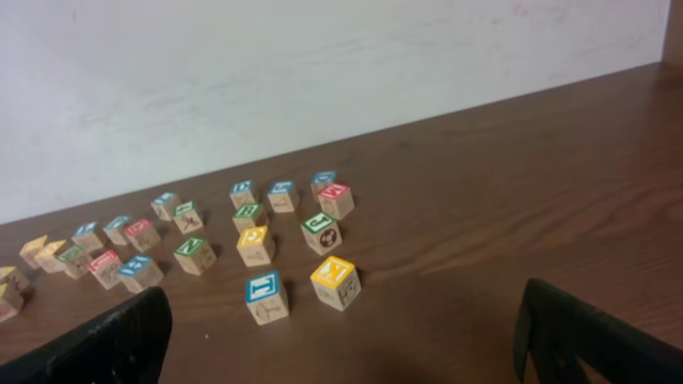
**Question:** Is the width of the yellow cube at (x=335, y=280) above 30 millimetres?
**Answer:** yep

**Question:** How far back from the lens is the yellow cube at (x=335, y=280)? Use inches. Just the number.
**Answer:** 11.6

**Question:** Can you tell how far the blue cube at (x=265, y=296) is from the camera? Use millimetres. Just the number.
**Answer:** 298

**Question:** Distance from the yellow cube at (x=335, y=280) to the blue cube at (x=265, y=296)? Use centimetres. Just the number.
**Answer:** 6.2

